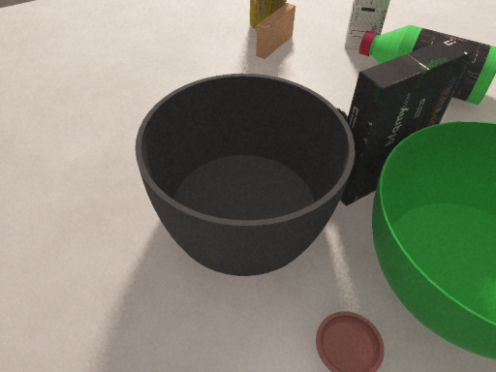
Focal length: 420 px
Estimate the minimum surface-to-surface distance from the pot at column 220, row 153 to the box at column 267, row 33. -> 7.1 in
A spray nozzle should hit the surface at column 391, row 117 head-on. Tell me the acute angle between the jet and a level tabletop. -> 0°
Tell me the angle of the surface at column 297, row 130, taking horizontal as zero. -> 82°
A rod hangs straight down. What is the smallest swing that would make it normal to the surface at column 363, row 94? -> 90°
